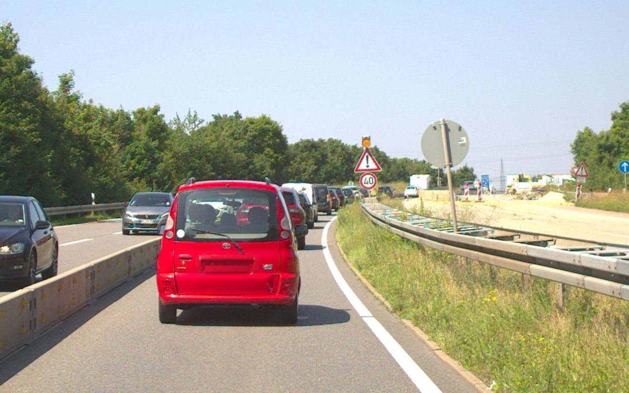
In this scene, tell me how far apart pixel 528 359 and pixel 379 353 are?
10.8ft

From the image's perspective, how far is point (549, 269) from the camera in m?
16.7

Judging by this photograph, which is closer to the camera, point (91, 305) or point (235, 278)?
point (235, 278)

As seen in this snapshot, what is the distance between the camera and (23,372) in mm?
14339

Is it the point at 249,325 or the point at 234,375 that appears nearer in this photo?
the point at 234,375

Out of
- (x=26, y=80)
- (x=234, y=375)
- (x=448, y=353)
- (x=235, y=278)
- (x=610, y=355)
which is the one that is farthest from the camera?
(x=26, y=80)

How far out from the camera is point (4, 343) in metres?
14.7

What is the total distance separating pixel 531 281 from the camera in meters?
19.0

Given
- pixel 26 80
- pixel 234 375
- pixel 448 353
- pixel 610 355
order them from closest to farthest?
pixel 610 355
pixel 234 375
pixel 448 353
pixel 26 80

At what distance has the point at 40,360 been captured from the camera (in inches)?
598

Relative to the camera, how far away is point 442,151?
26.5 metres

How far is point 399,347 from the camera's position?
16.8 m

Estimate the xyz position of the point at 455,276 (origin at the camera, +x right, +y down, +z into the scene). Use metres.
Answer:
(1.91, 1.08, 23.10)

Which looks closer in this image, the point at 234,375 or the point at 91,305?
the point at 234,375

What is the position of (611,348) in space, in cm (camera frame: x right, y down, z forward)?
(218, 111, 1256)

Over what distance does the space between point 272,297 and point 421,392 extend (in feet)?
19.2

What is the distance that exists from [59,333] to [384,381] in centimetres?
528

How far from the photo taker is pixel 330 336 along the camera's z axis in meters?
17.9

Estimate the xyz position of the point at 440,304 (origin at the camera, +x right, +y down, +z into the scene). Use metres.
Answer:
(1.42, 1.21, 19.19)

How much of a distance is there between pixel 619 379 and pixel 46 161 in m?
66.6

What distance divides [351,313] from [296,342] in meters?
4.04

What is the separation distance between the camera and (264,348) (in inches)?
655

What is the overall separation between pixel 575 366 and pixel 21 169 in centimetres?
5948
